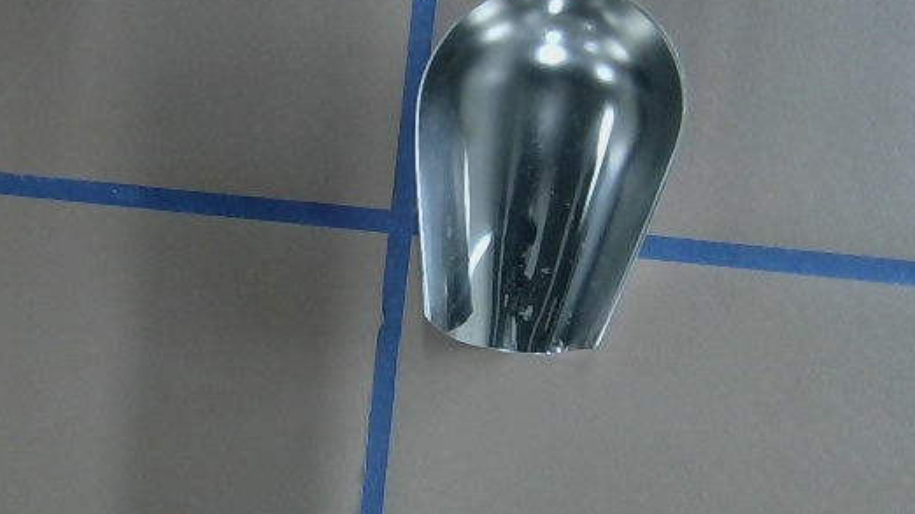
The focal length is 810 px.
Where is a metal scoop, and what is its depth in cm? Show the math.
Pixel: (542, 197)
Edges: (419, 86), (682, 86)
Apparent size = 682 - 419 = 263 px
True size ≈ 9.6 cm
Depth = focal length · true size / apparent size = 810 · 9.6 / 263 = 29.6 cm
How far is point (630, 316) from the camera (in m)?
0.341
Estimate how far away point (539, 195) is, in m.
0.314
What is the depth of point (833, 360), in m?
0.334
